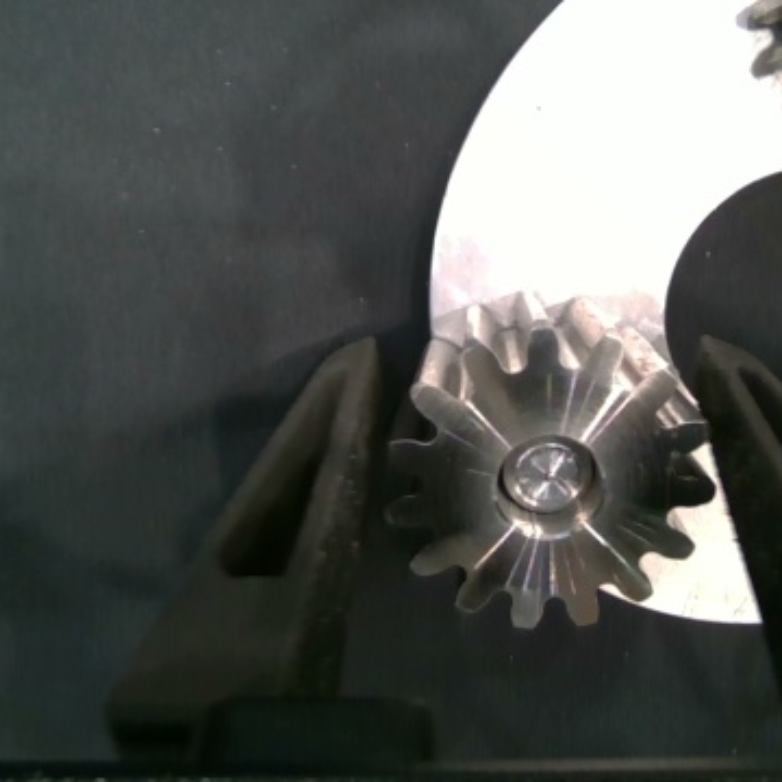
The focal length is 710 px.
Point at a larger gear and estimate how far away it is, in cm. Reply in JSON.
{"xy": [555, 468], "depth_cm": 10.5}
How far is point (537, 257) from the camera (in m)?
0.127
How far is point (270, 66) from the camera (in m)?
0.122
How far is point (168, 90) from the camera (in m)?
0.123
